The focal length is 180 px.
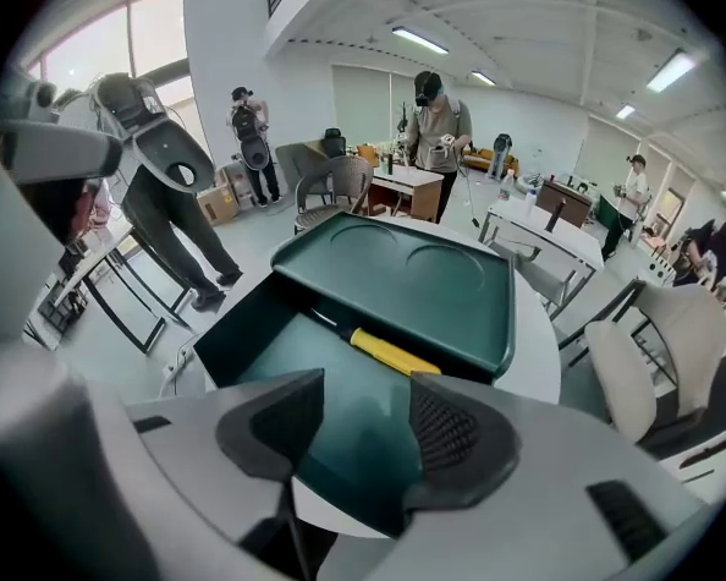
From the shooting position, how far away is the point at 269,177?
2.149 metres

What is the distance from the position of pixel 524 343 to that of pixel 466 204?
3.255 m

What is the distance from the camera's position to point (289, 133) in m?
2.530

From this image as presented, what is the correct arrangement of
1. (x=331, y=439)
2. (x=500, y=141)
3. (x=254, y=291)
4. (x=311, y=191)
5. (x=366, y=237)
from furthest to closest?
(x=500, y=141)
(x=311, y=191)
(x=366, y=237)
(x=254, y=291)
(x=331, y=439)

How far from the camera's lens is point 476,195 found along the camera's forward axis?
2.925 metres

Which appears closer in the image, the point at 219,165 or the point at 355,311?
the point at 355,311

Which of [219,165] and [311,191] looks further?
[219,165]

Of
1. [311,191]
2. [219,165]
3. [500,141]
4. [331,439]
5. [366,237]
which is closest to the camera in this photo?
[331,439]

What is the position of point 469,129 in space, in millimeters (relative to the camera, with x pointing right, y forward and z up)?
(854, 1036, 1298)

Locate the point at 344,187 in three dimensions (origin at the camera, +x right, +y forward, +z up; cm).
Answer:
(-13.4, 114.2, 69.6)

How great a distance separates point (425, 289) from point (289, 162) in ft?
4.734

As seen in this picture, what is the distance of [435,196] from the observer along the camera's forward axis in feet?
4.628

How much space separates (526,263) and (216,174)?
142.91 inches

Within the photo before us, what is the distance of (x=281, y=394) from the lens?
2.96 inches

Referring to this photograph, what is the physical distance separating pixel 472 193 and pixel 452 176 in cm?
217.4

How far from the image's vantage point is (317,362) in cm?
18.7

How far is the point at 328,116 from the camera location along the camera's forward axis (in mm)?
2693

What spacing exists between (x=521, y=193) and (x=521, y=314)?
5049mm

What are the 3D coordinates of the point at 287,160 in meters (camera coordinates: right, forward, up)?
(-0.549, 1.098, 0.922)

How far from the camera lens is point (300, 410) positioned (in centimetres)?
8.5

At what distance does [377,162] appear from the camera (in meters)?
3.203

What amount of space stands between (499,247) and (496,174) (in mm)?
4547

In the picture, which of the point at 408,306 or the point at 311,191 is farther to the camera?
the point at 311,191
